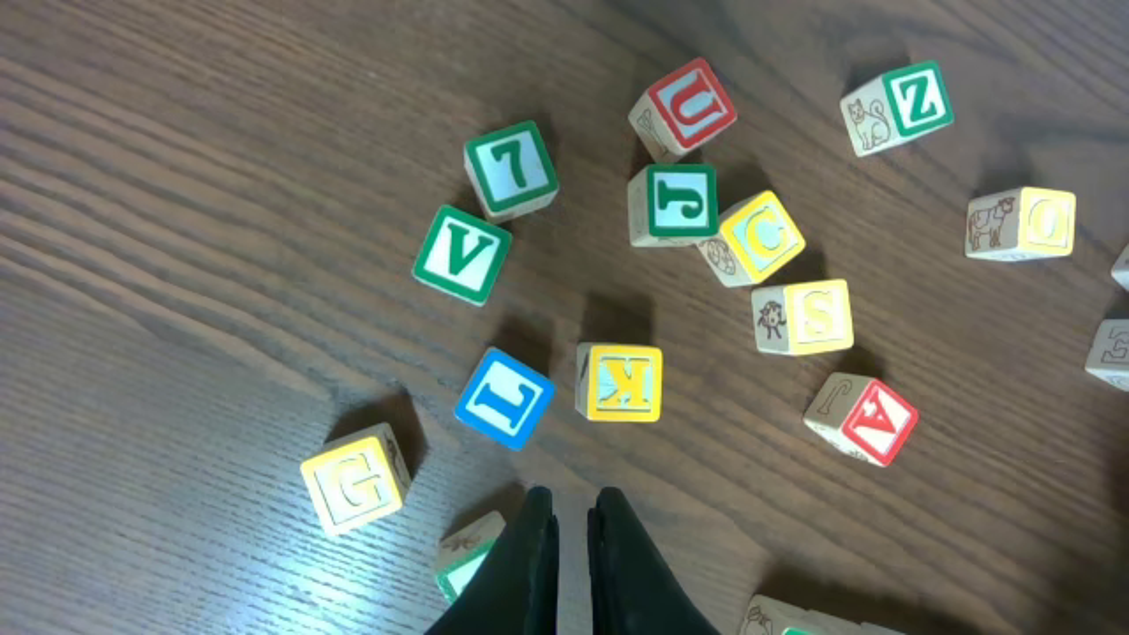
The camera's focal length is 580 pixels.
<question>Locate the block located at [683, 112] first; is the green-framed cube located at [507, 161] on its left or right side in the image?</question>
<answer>left</answer>
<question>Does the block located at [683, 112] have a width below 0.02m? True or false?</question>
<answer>false</answer>
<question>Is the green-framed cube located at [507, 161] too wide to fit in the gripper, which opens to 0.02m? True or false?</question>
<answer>true</answer>
